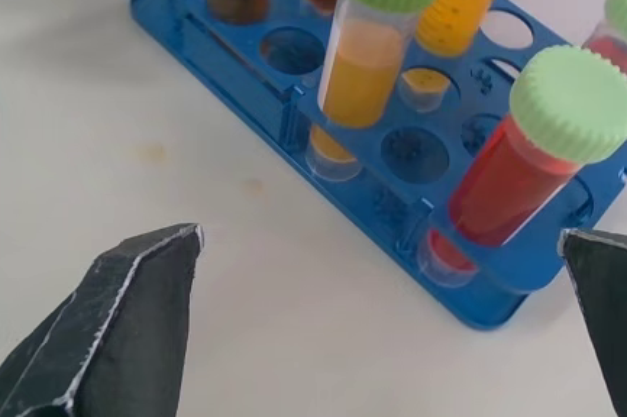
[request] Looking at the picture, what's the actual width of the green cap located at (575, 107)?
a: 3.4 centimetres b: 5.2 centimetres
[reply] a
[request] Camera-wise, the bright blue plastic rack located at (261, 68) or the green cap located at (575, 107), which is closer?
a: the green cap b: the bright blue plastic rack
[reply] a
